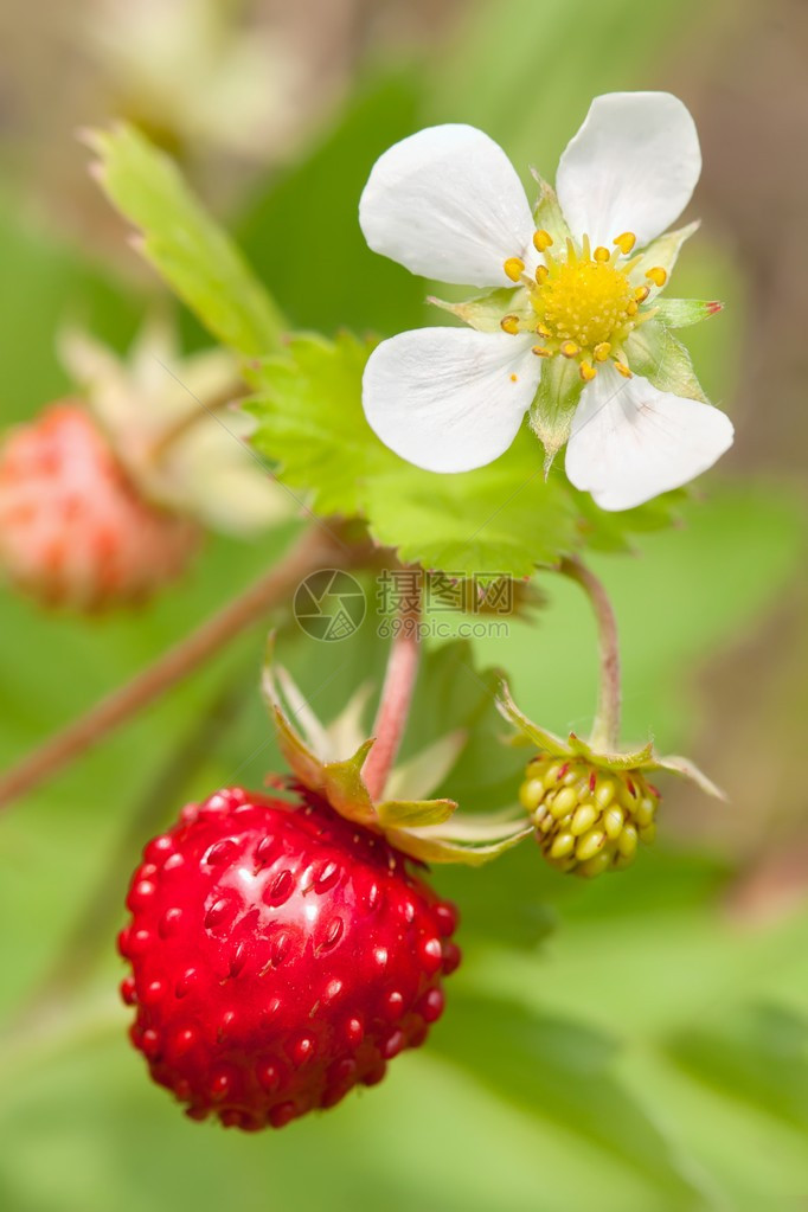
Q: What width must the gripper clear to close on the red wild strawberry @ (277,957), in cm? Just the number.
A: 1.2
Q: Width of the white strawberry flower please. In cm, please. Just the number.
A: 1.3
